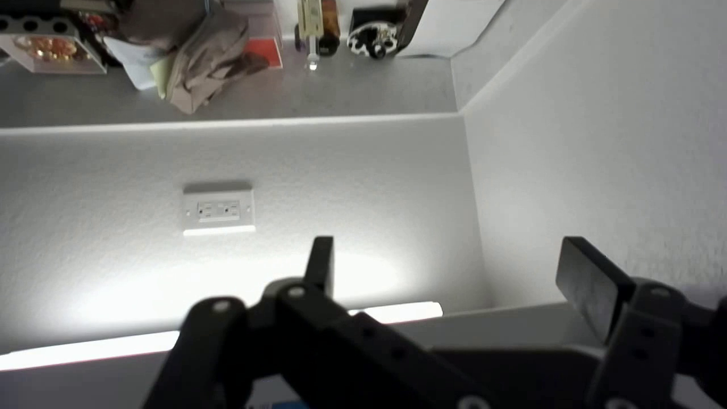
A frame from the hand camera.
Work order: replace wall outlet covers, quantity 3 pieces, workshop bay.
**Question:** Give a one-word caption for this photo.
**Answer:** Gripper

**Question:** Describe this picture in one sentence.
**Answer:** A black gripper reaches into view in front of pale walls with a power outlet and a bright light tube, while cloth and assorted small items sit on a grey surface along one edge.

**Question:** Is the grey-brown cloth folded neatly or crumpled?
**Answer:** The cloth is crumpled.

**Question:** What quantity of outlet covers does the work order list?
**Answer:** 3 pieces

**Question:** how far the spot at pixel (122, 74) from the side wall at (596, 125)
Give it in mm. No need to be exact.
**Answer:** 709mm

